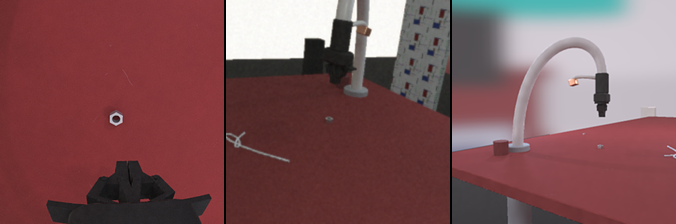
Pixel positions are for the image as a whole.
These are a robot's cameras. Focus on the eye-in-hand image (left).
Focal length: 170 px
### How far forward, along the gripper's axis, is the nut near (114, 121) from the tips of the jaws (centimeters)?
11 centimeters

